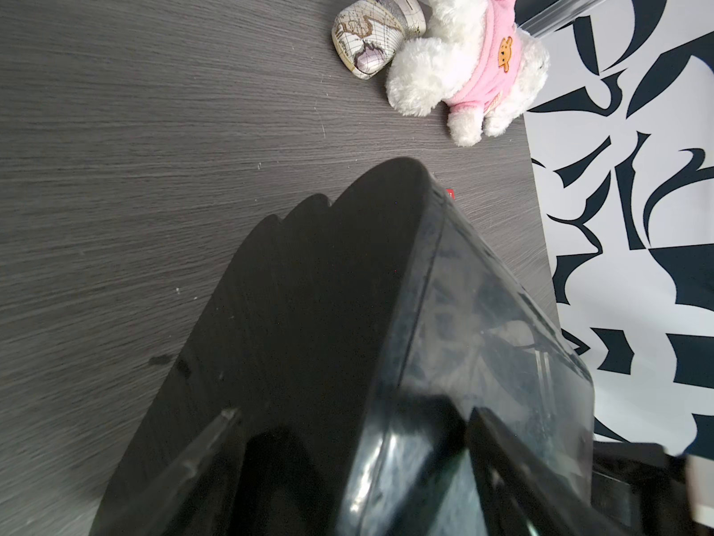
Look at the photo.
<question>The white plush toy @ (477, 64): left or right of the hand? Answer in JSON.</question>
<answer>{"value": "right"}</answer>
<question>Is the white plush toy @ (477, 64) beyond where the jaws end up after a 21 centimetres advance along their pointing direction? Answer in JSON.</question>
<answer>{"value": true}</answer>
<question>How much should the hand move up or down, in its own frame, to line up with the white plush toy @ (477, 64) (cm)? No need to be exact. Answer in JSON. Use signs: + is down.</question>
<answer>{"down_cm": -12}</answer>
